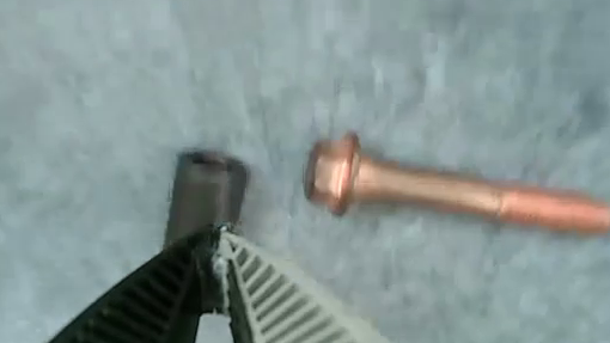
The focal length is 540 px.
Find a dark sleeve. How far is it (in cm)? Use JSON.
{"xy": [209, 190], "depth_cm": 13.3}
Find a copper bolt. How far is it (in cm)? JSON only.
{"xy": [450, 195], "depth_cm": 13.3}
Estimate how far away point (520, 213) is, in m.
0.13
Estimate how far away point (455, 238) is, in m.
0.14
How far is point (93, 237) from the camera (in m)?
0.15
